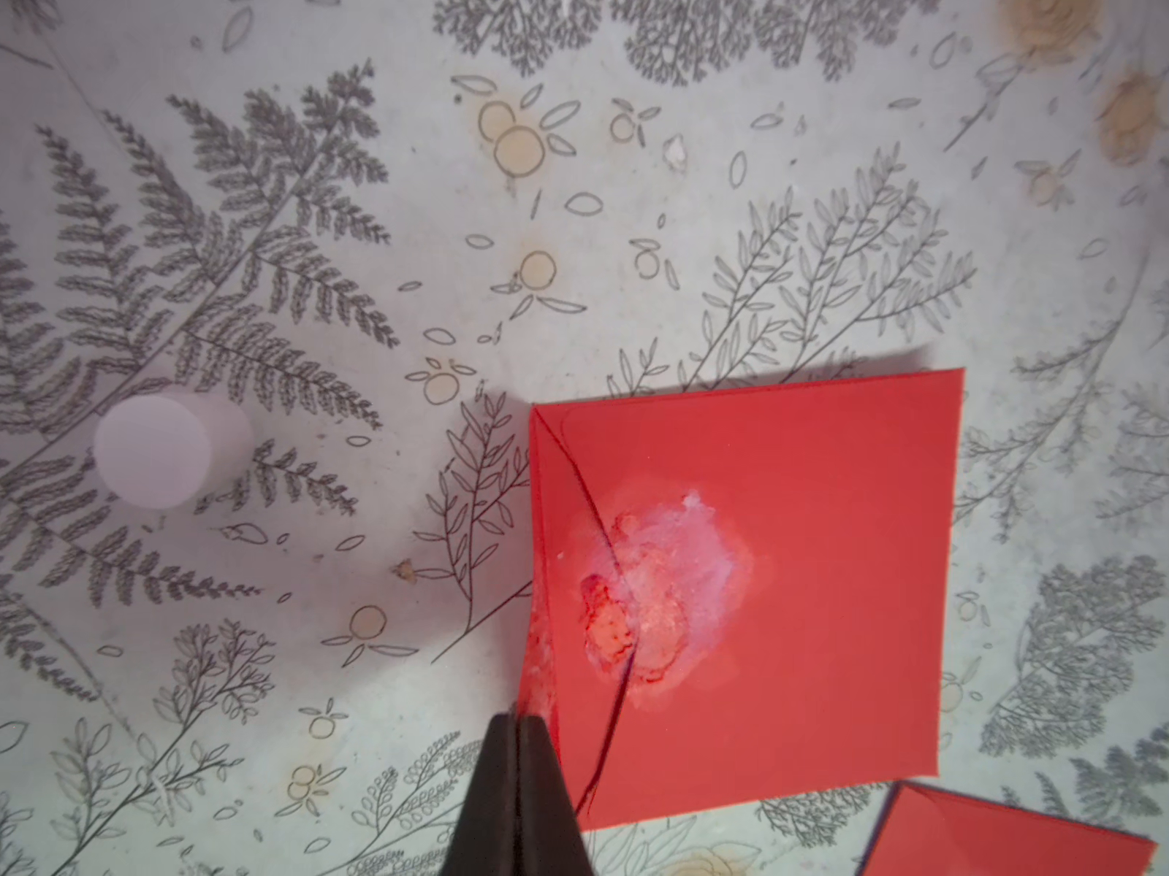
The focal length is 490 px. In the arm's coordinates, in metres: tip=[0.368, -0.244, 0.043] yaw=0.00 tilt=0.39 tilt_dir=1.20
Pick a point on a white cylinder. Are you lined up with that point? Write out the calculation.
White cylinder: pixel (175, 442)
Spot straight below the gripper: (519, 681)
Gap right in the image ≈ -0.062 m
Gap up in the image ≈ 0.054 m
Image right, in the arm's axes = (cos(yaw), sin(yaw)) = (cos(0.00), sin(0.00)) = (1.000, 0.000)
Image up, in the arm's axes = (-sin(yaw), cos(yaw)) = (0.000, 1.000)
Move = gap right × image right + gap up × image up = -0.062 × (1.000, 0.000) + 0.054 × (0.000, 1.000) = (-0.062, 0.054) m
Target = tip + move = (0.368, -0.244) + (-0.062, 0.054) = (0.306, -0.190) m
Distance to move = √((-0.062)² + 0.054²) = 0.082 m
Lined up (within 0.02 m)? 0.082 ≥ 0.02, so no
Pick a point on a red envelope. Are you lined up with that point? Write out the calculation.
Red envelope: pixel (745, 518)
Spot straight below the gripper: (519, 681)
Gap right in the image ≈ 0.056 m
Gap up in the image ≈ 0.033 m
Image right, in the arm's axes = (cos(yaw), sin(yaw)) = (cos(0.00), sin(0.00)) = (1.000, 0.000)
Image up, in the arm's axes = (-sin(yaw), cos(yaw)) = (0.000, 1.000)
Move = gap right × image right + gap up × image up = 0.056 × (1.000, 0.000) + 0.033 × (0.000, 1.000) = (0.056, 0.033) m
Target = tip + move = (0.368, -0.244) + (0.056, 0.033) = (0.424, -0.211) m
Distance to move = √(0.056² + 0.033²) = 0.065 m
Lined up (within 0.02 m)? 0.065 ≥ 0.02, so no
